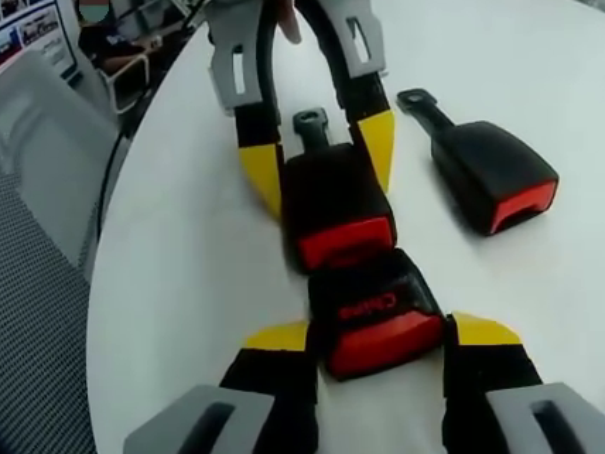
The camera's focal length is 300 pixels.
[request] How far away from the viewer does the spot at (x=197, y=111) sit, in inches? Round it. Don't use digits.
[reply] Twelve inches.
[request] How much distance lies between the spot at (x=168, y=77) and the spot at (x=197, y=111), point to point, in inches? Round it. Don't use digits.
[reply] Nine inches.
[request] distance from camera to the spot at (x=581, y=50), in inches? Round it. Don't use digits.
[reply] Nine inches.
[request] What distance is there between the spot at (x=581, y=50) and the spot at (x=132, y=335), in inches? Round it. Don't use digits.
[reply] Twenty-three inches.
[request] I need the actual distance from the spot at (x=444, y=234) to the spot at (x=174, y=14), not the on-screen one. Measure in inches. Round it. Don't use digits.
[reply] Eighty-five inches.
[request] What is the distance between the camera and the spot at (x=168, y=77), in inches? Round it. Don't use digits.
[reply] Eighteen inches.
